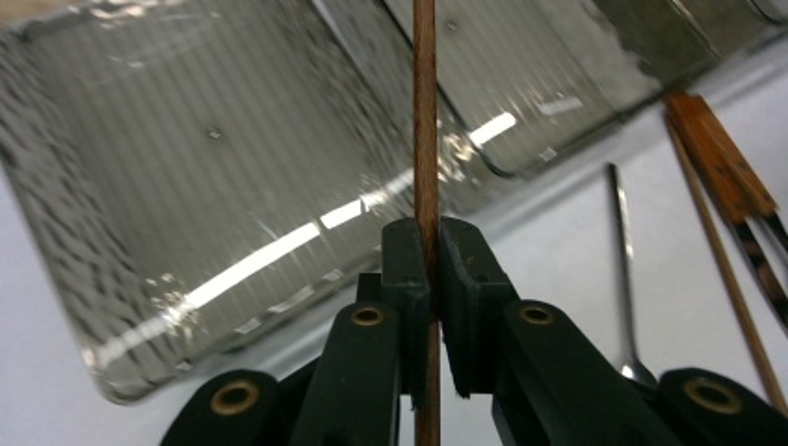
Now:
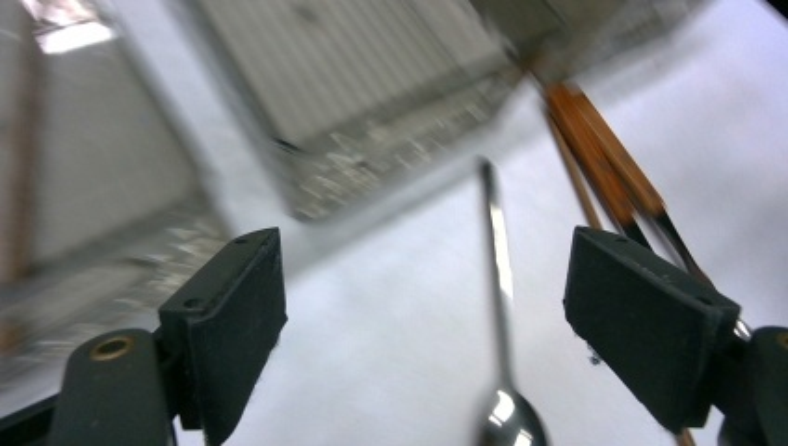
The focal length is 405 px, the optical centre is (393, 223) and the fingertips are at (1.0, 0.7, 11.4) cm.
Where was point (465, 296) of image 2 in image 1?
[596, 284]
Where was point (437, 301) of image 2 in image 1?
[574, 287]
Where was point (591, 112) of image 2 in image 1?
[712, 120]
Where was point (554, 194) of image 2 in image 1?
[671, 194]
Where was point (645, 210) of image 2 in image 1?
[757, 212]
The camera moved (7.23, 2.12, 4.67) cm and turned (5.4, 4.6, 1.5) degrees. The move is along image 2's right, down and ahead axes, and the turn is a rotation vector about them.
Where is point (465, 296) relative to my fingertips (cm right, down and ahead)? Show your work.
Match in image 1: (596, 284)
Lens distortion: small
With the camera's turn undone = (596, 284) rotated by (-5.4, -4.6, -1.5) degrees = (562, 316)
Shift in x = 562 - 465 = 97 px
Pixels from centre = 562 - 393 = 169 px
Depth = (focal length * move right - pixels from centre * move ahead) / shift = (405 * 7.23 - 169 * 4.67) / 97 = (2928.15 - 789.23) / 97 = 2138.92 / 97 = 22.1 cm
Right of the camera = (x - centre x) * depth / focal length = (465 - 393) * 22.1 / 405 = 3.9 cm
Down from the camera = (y - centre y) * depth / focal length = (296 - 223) * 22.1 / 405 = 4.0 cm
Offset = (right, down, depth) - fingertips = (3.9, 4.0, 22.1) - (1.0, 0.7, 11.4) = (2.9, 3.3, 10.7) cm
If I closed now, would that point be between the fingertips? no
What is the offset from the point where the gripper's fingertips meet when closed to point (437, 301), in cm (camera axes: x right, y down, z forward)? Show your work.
Match in image 1: (574, 287)
Lens distortion: small
With the camera's turn undone = (574, 287) rotated by (-5.4, -4.6, -1.5) degrees = (541, 320)
Shift in x = 541 - 437 = 104 px
Pixels from centre = 541 - 393 = 148 px
Depth = (focal length * move right - pixels from centre * move ahead) / shift = (405 * 7.23 - 148 * 4.67) / 104 = (2928.15 - 691.16) / 104 = 2236.99 / 104 = 21.5 cm
Right of the camera = (x - centre x) * depth / focal length = (437 - 393) * 21.5 / 405 = 2.3 cm
Down from the camera = (y - centre y) * depth / focal length = (301 - 223) * 21.5 / 405 = 4.1 cm
Offset = (right, down, depth) - fingertips = (2.3, 4.1, 21.5) - (1.0, 0.7, 11.4) = (1.3, 3.4, 10.1) cm
If I closed now, would that point be between the fingertips? no
